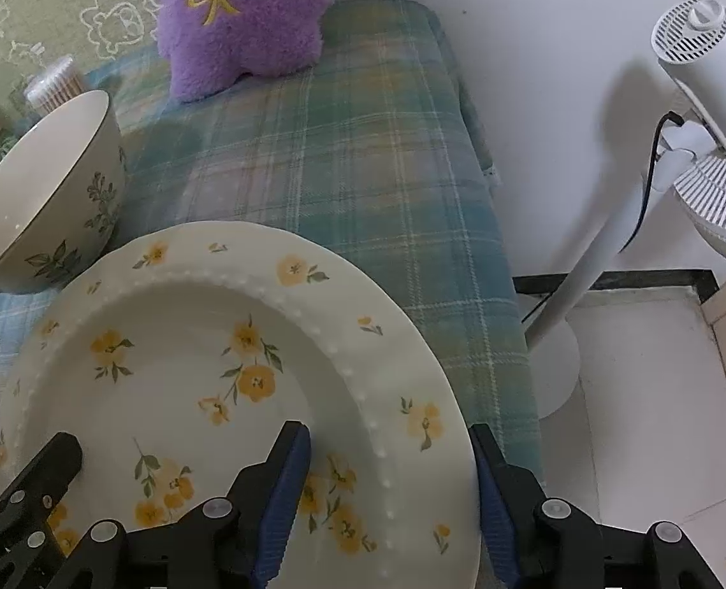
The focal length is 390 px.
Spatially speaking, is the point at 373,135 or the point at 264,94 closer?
the point at 373,135

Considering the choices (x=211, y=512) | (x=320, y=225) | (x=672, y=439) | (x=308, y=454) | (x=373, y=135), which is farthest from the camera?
(x=672, y=439)

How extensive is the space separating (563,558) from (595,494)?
2.919 feet

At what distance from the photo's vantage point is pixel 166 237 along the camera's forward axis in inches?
5.58

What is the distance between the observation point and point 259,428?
12.5 cm

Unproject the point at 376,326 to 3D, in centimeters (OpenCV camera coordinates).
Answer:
(0.4, 0.9, 11.4)

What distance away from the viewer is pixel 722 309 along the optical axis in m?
0.74

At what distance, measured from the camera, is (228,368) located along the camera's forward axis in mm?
135

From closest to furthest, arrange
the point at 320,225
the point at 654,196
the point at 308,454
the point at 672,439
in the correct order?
the point at 308,454, the point at 320,225, the point at 654,196, the point at 672,439

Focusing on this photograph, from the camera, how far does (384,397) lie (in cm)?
10.5

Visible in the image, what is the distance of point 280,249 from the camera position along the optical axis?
0.13 m

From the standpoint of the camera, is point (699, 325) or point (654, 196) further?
point (699, 325)

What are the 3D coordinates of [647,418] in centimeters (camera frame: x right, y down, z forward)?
(69.2, 28.6, 73.8)

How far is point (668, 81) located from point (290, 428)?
1.947ft

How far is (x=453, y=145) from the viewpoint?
0.627ft

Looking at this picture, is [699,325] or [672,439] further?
[699,325]

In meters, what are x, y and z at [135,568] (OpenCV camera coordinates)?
(-0.050, 0.056, 0.058)

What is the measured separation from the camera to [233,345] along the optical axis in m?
0.14

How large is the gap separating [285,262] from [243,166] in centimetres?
10.6

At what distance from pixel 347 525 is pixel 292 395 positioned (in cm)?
4.5

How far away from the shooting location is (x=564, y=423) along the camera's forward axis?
0.77 metres

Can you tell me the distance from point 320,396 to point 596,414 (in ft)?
2.92

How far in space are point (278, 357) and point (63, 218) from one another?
115mm
